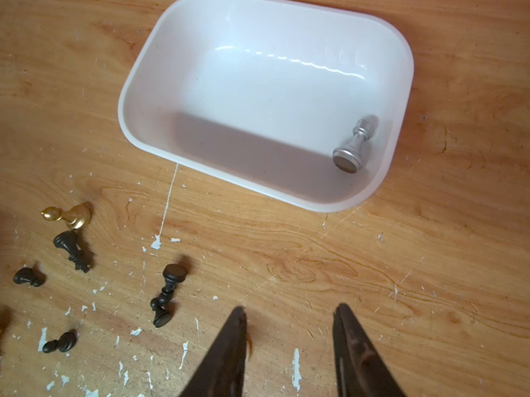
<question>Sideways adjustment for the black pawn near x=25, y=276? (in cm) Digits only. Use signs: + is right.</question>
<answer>-28</answer>
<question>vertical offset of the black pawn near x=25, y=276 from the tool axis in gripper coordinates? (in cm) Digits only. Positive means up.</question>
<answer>-12</answer>
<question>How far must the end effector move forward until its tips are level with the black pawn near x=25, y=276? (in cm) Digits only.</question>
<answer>13</answer>
